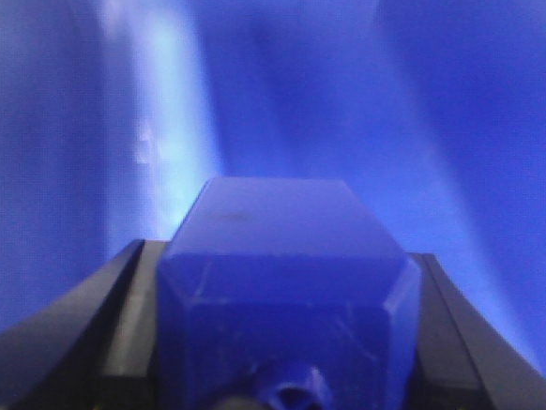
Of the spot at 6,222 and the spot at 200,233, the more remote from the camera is the spot at 6,222.
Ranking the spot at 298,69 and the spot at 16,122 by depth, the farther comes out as the spot at 298,69.
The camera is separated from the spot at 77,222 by thirty-four centimetres.
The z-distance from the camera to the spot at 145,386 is seven centimetres.
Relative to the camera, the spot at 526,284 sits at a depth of thirty-two centimetres.
